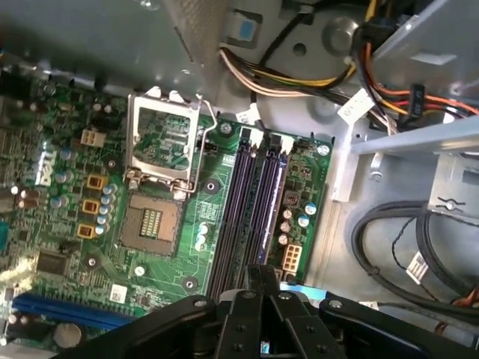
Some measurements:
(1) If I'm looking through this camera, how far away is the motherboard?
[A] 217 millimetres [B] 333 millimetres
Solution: [A] 217 millimetres
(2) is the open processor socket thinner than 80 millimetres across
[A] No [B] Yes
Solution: [B] Yes
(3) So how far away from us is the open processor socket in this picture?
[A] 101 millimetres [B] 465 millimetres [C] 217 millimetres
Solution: [C] 217 millimetres
